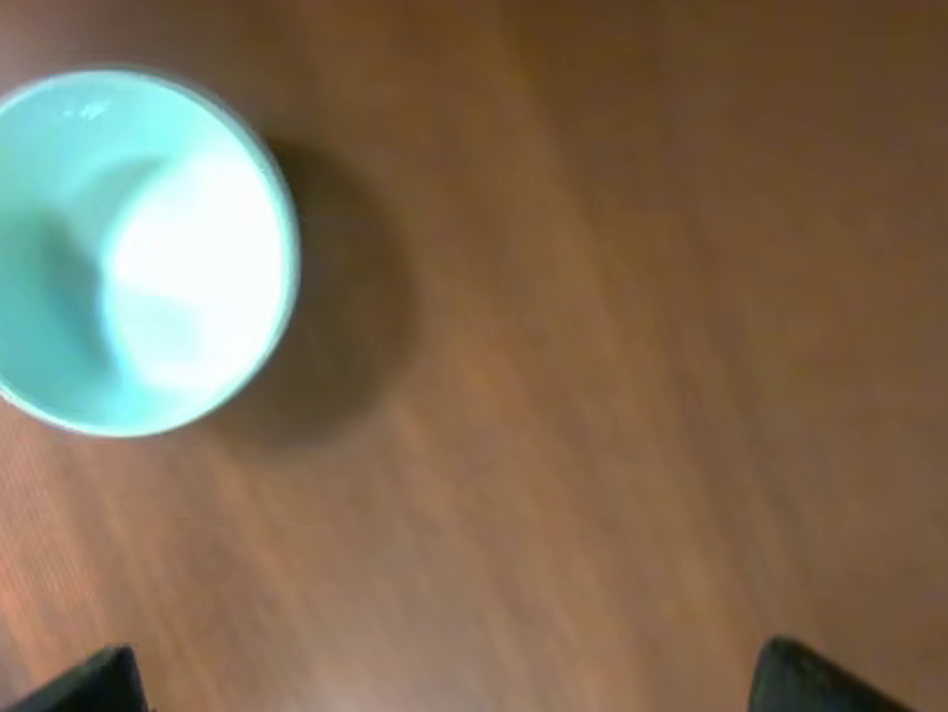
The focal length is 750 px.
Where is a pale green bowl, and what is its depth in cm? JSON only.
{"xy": [114, 230], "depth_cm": 29.4}
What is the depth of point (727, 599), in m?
0.322
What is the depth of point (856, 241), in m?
0.309
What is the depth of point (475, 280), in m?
0.304
